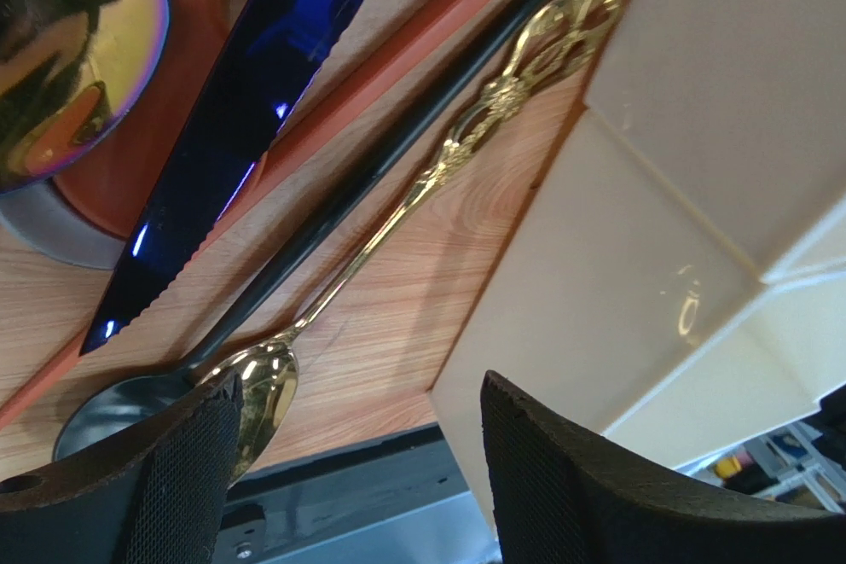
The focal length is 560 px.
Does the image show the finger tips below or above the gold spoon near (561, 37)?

below

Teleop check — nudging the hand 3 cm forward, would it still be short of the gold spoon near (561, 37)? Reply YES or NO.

YES

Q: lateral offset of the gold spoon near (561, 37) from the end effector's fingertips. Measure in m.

right 0.050 m

